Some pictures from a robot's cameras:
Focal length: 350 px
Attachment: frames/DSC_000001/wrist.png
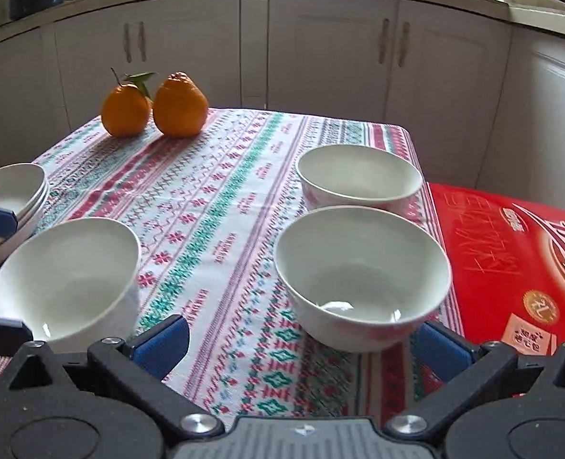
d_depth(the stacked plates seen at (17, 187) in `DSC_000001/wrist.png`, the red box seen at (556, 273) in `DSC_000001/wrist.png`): 56 mm
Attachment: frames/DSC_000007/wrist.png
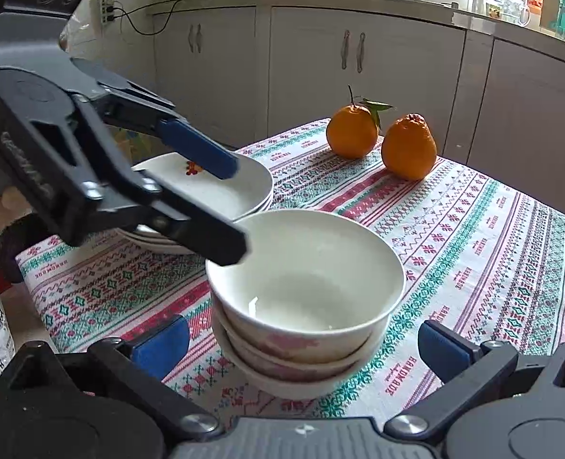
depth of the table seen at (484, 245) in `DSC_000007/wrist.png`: 365 mm
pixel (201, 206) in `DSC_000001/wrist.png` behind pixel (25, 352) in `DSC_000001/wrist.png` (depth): 269 mm
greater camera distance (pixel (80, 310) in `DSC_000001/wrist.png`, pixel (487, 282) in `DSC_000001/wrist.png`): pixel (487, 282) in `DSC_000001/wrist.png`
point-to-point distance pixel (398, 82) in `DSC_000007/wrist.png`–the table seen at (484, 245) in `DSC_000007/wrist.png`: 847 mm
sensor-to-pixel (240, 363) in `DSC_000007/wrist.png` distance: 183 mm
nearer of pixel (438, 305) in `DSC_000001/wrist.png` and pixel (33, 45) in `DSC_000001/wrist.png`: pixel (438, 305) in `DSC_000001/wrist.png`
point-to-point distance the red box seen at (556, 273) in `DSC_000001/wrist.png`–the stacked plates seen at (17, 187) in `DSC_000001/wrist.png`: 595 mm
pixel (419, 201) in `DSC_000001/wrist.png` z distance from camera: 357 mm
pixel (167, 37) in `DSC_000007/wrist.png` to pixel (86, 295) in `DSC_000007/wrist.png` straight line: 1752 mm
